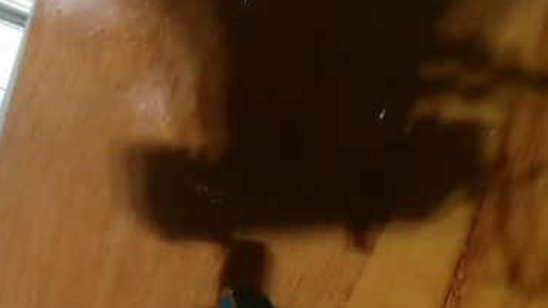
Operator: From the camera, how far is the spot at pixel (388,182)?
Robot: 0.292 metres
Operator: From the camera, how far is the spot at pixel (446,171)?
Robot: 0.295 metres
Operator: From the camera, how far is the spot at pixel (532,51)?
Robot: 0.286 metres
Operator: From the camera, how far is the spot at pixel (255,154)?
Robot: 0.276 metres
